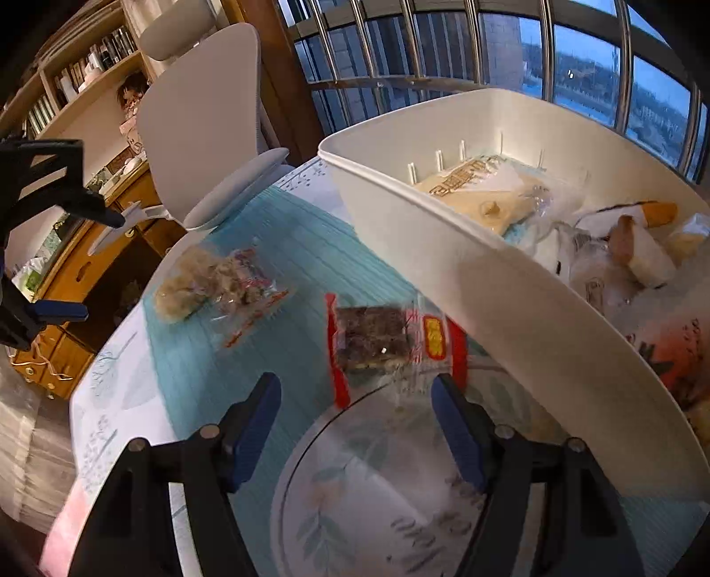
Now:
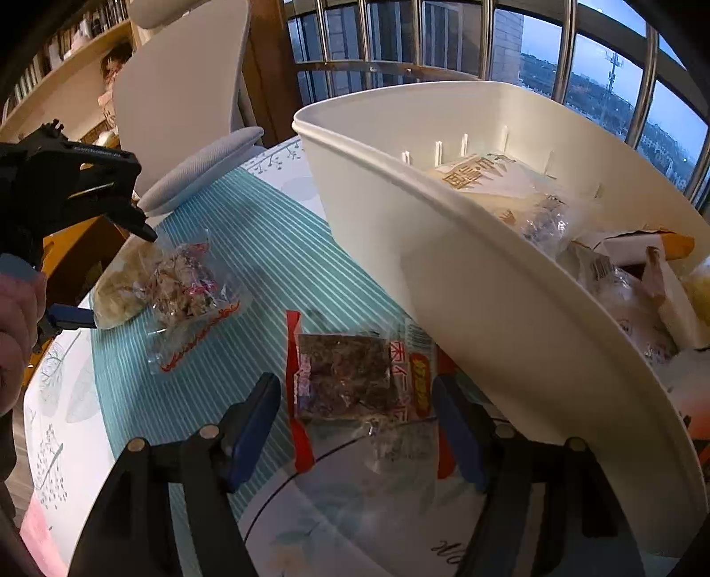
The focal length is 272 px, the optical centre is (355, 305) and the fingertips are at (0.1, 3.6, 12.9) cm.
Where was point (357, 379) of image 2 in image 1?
[380, 335]
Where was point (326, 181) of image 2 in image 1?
[349, 197]
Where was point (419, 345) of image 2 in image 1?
[430, 309]
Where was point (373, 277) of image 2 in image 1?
[391, 265]
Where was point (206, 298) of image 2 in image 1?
[260, 290]
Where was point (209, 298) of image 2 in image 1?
[262, 289]
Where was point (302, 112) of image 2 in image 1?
[324, 143]
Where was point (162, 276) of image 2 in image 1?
[220, 275]
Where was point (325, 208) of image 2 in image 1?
[349, 216]
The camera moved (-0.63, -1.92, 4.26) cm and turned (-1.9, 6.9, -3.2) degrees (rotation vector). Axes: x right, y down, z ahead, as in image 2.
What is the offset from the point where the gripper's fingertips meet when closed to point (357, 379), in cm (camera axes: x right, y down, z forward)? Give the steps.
Match in image 1: (380, 335)
Lens distortion: small
Without the rotation = (380, 335) rotated by (1.9, -6.9, 3.2) degrees = (346, 326)
Shift in y = 326 − 379 = -53 px
Pixels from centre = 326 − 305 = 21 px
Depth = (focal length × move down − pixels from centre × move ahead) ÷ shift = (272 × (-1.92) − 21 × 4.26) ÷ (-53) = (-522.24 − 89.46) ÷ (-53) = -611.7 ÷ (-53) = 11.5 cm
Right of the camera = (x − centre x) × depth ÷ focal length = (357 − 355) × 11.5 ÷ 272 = 0.1 cm
Down from the camera = (y − centre y) × depth ÷ focal length = (379 − 305) × 11.5 ÷ 272 = 3.1 cm
From the fingertips = (right, down, depth) − fingertips = (0.1, 3.1, 11.5) − (0.1, 3.6, 12.9) = (0.0, -0.5, -1.4) cm
Would the fingertips close on that exact spot? yes
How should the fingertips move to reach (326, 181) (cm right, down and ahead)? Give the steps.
Match in image 1: (349, 197)
Lens distortion: small
Without the rotation = (349, 197) rotated by (1.9, -6.9, 3.2) degrees = (322, 184)
Shift in x = 322 − 326 = -4 px, too small to triangulate
Depth ≈ 12.2 cm
Right of the camera ≈ -1.4 cm
Down from the camera ≈ -6.0 cm
From the fingertips = (right, down, depth) − fingertips = (-1.4, -6.0, 12.2) − (0.1, 3.6, 12.9) = (-1.5, -9.6, -0.7) cm
Would the fingertips close on that exact spot? no
